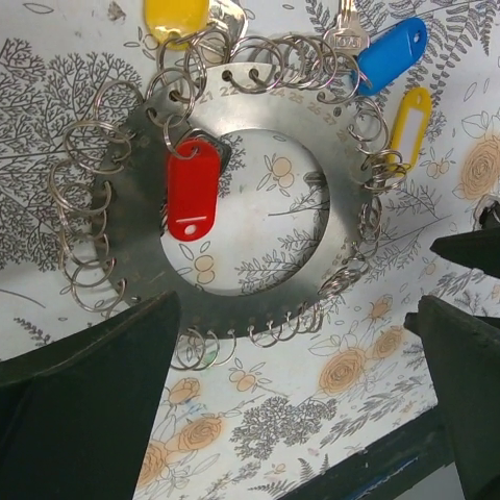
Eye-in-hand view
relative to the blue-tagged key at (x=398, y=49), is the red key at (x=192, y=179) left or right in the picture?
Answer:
left
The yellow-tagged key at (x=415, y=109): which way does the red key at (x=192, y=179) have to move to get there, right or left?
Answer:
right
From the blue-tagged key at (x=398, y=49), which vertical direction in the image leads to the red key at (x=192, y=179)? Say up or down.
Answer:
down
